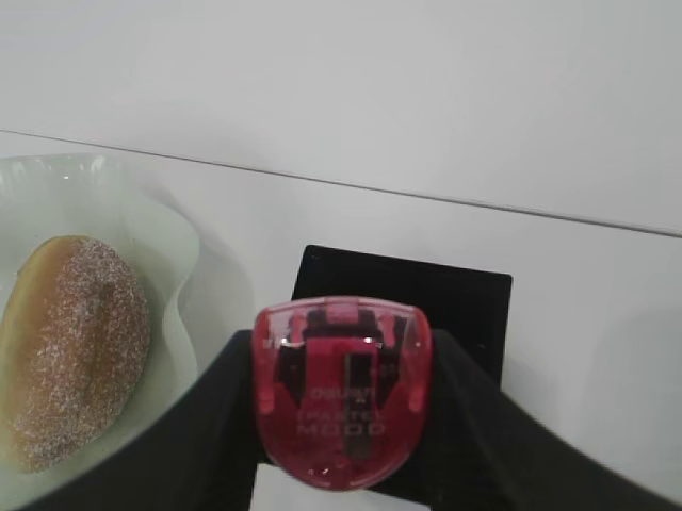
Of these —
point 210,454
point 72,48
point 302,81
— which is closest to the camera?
point 210,454

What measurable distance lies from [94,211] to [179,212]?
4.9 cm

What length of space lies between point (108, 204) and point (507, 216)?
0.721 ft

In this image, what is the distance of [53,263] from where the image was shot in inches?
10.11

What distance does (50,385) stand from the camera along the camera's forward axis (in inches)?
9.13

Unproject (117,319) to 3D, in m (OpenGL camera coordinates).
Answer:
(-0.110, -0.042, -0.257)

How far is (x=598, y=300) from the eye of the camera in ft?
0.845

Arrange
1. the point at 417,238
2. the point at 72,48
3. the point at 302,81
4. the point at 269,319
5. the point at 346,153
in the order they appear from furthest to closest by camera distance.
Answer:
the point at 72,48 > the point at 302,81 > the point at 346,153 > the point at 417,238 > the point at 269,319

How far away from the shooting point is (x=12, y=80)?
0.404 m

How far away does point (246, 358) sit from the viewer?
102 mm

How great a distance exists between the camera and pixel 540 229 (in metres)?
0.277

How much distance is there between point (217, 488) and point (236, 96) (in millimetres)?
312

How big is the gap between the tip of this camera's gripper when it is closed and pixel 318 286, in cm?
5.8

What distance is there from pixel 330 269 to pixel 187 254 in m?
0.113

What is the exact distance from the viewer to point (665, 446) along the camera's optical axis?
0.229 m

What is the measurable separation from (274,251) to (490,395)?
0.741 ft

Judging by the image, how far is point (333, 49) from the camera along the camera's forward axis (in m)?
0.353

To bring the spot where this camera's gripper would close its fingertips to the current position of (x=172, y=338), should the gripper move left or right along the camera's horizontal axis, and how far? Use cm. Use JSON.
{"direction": "left", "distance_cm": 7.9}

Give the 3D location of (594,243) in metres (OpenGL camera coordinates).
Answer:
(0.128, -0.004, -0.269)

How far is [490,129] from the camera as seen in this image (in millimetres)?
305

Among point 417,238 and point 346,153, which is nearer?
point 417,238

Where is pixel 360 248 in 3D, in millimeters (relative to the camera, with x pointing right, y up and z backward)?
(10, -8, -293)

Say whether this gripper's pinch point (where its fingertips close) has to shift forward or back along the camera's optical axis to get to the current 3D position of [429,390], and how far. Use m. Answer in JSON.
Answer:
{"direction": "back", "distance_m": 0.020}

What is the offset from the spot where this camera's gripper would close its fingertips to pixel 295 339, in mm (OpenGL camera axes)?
(-8, 5, 21)

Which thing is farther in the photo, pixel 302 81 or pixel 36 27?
pixel 36 27

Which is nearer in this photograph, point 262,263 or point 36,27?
point 262,263

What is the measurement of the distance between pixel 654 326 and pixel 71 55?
16.72 inches
